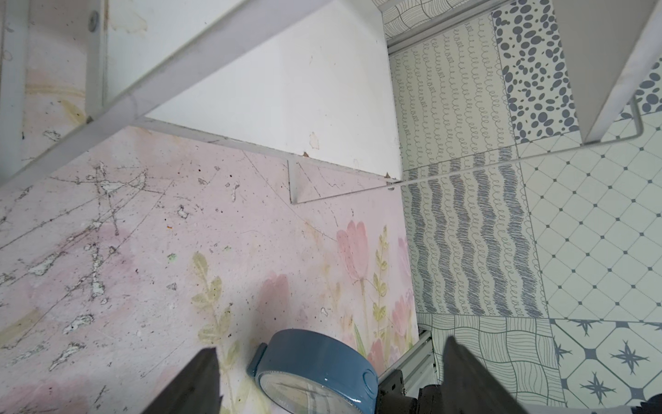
Taking the spot at column 194, row 274 as the closer one, how much farther is the spot at column 583, row 172?
32.1cm
Taking the spot at column 263, row 181 as the closer one, how much farther is the spot at column 531, row 232?
28.2cm
Between the spot at column 533, row 375 and the spot at column 653, row 150, which is further from where the shot was taken?
the spot at column 533, row 375
Tell me the distance between the spot at column 194, row 274 and the spot at column 533, row 375.
72.4cm
How far is the spot at column 366, row 249 from where the picture was taken?
58.9cm
Kindly provide the distance between the spot at column 531, row 232 and the spot at column 366, row 249.
38.2cm
Give the 3D distance separating the spot at column 263, row 181 and the spot at column 653, row 150.
70.9cm
